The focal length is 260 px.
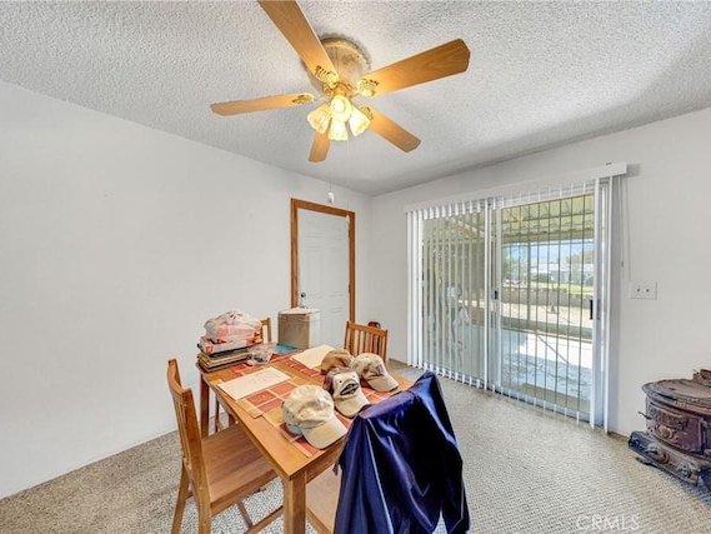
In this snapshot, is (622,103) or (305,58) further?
(622,103)

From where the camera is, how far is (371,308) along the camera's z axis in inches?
153

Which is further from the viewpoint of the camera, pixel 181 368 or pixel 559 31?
pixel 181 368

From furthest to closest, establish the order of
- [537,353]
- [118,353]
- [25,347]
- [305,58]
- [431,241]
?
[431,241] → [537,353] → [118,353] → [25,347] → [305,58]

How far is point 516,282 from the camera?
2459 millimetres

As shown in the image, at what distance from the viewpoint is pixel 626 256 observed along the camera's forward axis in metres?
1.95

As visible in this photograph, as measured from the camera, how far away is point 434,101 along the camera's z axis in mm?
1683

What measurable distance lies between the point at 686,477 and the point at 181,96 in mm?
3795

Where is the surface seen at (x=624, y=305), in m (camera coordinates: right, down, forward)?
(2.09, 0.30, 1.97)

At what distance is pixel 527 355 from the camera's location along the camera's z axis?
2421 millimetres

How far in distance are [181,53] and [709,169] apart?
3.24 metres

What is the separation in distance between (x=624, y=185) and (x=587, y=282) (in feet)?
2.54

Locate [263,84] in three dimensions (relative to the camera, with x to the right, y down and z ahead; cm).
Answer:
(-53, -106, 156)

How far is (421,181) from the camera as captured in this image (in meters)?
3.28

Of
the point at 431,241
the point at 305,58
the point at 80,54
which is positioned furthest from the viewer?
the point at 431,241

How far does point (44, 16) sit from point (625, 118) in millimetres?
3289

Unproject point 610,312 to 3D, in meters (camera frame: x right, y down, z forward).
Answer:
(2.02, 0.35, 2.01)

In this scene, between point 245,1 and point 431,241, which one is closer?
point 245,1

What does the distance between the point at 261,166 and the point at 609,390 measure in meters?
3.62

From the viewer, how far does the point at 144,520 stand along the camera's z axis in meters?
1.44

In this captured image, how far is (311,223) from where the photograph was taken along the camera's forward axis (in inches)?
126

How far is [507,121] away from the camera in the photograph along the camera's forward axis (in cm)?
189

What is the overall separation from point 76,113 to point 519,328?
382 centimetres
